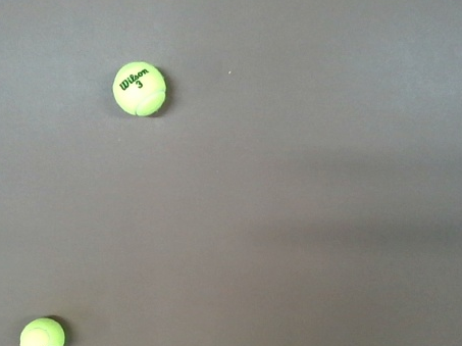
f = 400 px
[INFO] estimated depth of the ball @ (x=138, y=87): 49.7 centimeters
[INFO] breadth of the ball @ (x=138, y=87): 6.9 centimeters
